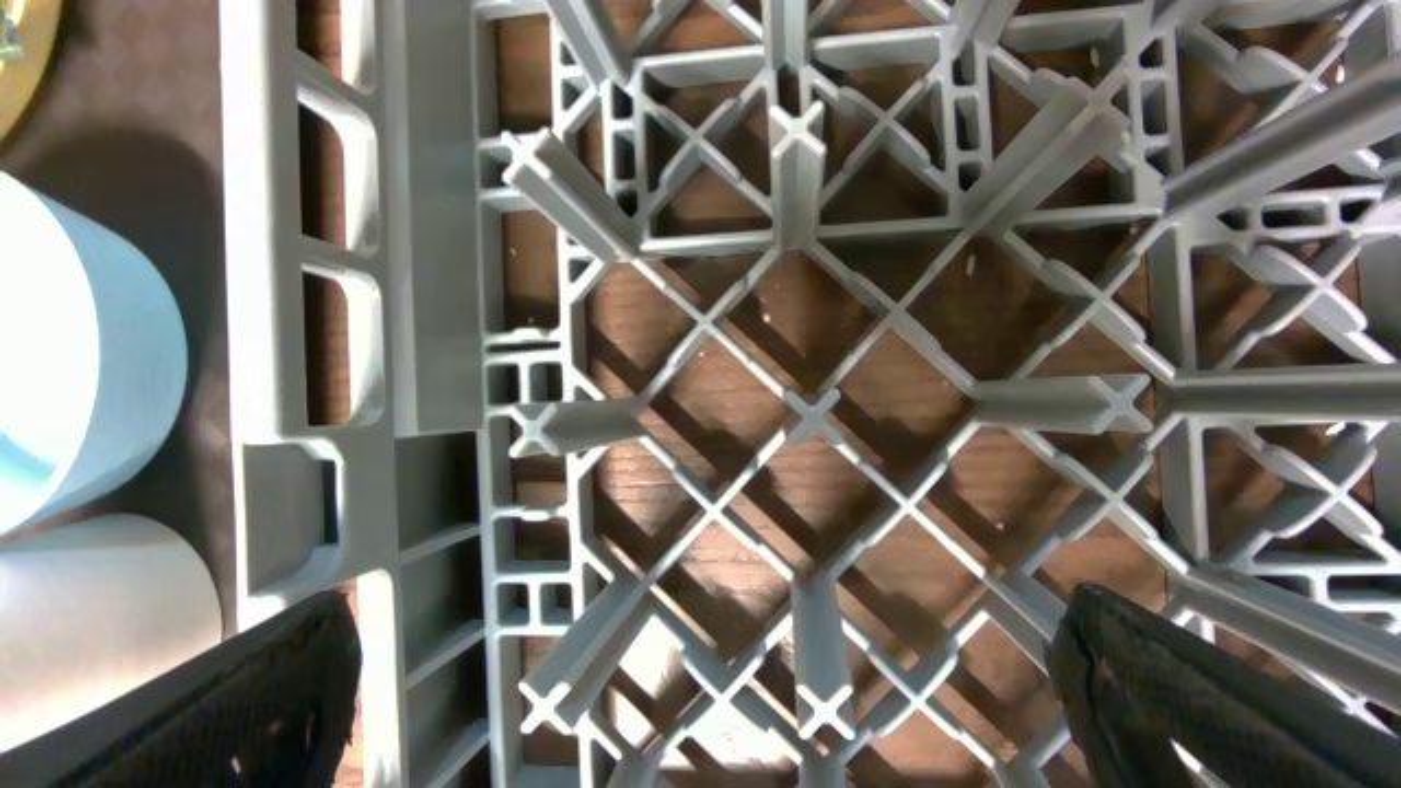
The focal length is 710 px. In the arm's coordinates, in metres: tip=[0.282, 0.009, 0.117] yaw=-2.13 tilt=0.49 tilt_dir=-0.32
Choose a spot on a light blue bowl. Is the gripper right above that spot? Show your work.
Light blue bowl: at (95, 364)
Going straight down, the gripper lands at: (743, 533)
Error right in the picture ≈ -0.184 m
Error up in the picture ≈ 0.047 m
Picture right, in the arm's axes = (cos(yaw), sin(yaw)) = (cos(-2.13), sin(-2.13)) = (-0.531, -0.848)
Picture up, in the arm's axes = (-sin(yaw), cos(yaw)) = (0.848, -0.531)
Move = error right · picture right + error up · picture up = -0.184 · (-0.531, -0.848) + 0.047 · (0.848, -0.531) = (0.138, 0.131) m
New position = tip + move = (0.282, 0.009) + (0.138, 0.131) = (0.420, 0.140) m
Distance to move = √(0.138² + 0.131²) = 0.190 m
Lined up (within 0.02 m)? 0.190 ≥ 0.02, so no
